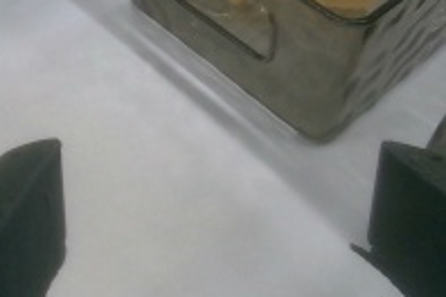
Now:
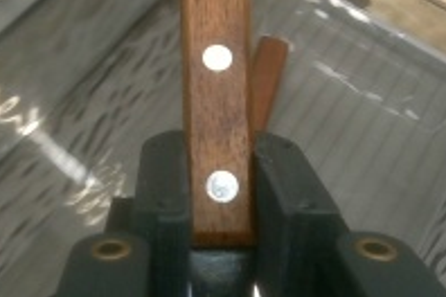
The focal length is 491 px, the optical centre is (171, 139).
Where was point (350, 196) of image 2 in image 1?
out of view
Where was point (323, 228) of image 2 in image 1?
on the gripper
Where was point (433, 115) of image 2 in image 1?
out of view
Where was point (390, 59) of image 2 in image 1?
out of view
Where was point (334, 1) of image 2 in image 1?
out of view
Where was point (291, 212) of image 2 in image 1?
on the gripper
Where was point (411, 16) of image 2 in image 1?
out of view
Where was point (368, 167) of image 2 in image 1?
out of view
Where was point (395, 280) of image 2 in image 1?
on the gripper
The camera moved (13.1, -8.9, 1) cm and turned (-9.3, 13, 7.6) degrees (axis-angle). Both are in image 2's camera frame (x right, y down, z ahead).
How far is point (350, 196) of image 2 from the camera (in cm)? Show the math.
Match in image 1: out of view, so can't triangulate
Estimated depth ~ 24.2 cm
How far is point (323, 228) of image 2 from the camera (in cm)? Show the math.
Match in image 1: it moves with the camera, so can't triangulate
Estimated depth ~ 7.4 cm
